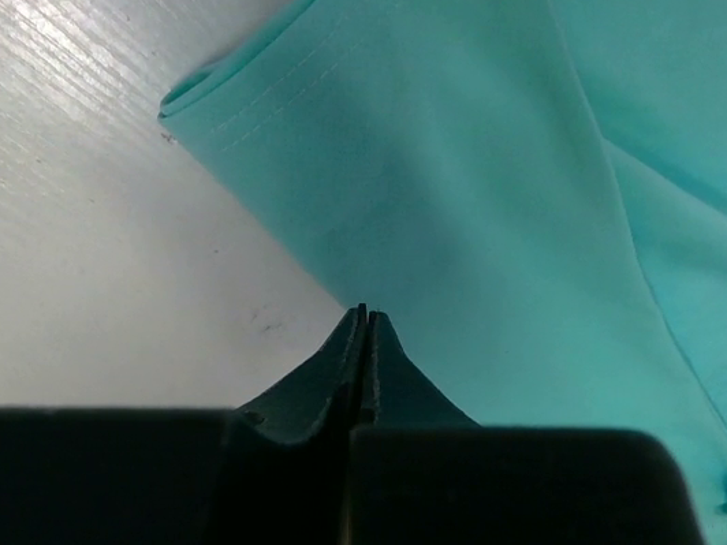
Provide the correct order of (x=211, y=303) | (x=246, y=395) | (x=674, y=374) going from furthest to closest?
1. (x=674, y=374)
2. (x=246, y=395)
3. (x=211, y=303)

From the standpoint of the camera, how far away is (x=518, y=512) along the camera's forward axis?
0.030 metres

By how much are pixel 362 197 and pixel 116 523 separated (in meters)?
0.154

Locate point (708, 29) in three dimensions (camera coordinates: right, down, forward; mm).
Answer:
(114, -80, 167)

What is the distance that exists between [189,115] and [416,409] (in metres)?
0.114

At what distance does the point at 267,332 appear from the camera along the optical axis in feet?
0.671

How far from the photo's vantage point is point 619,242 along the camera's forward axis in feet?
0.669

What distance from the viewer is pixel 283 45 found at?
0.149 m

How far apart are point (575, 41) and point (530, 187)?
5.0 centimetres

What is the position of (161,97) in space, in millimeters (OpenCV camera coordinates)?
(-57, -49, 151)

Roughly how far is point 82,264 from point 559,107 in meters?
0.162

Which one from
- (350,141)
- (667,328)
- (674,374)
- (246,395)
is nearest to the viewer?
(350,141)

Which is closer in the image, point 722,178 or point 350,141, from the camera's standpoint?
point 350,141

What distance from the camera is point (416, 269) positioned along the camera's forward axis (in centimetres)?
20.0

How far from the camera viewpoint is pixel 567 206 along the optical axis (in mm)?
192

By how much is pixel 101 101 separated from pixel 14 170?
0.033m

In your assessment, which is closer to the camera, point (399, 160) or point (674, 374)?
point (399, 160)

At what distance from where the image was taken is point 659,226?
206mm

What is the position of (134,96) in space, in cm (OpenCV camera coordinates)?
(-6.3, -4.9, 15.0)

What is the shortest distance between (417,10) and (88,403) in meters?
0.181

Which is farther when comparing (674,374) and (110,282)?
(674,374)

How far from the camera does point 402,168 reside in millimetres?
175

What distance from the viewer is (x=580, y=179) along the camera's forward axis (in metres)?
0.186
